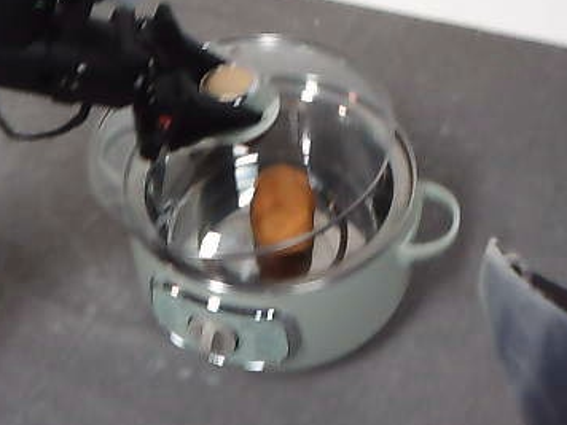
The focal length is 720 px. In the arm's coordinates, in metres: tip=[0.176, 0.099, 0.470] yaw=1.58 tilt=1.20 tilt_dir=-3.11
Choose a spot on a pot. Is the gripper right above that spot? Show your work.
Pot: pixel (252, 314)
Where the gripper would land: below the image
Offset right in the image ~ -0.008 m
Offset up in the image ~ 0.206 m
Image right, in the arm's axes = (cos(yaw), sin(yaw)) = (cos(1.58), sin(1.58)) = (-0.009, 1.000)
Image up, in the arm's axes = (-sin(yaw), cos(yaw)) = (-1.000, -0.009)
Move = offset right * image right + offset up * image up = -0.008 * (-0.009, 1.000) + 0.206 * (-1.000, -0.009) = (-0.206, -0.010) m
Target = tip + move = (0.176, 0.099) + (-0.206, -0.010) = (-0.030, 0.089) m
Distance to move = sqrt((-0.206)**2 + (-0.010)**2) = 0.206 m
Lined up (within 0.02 m)? 0.206 >= 0.02, so no
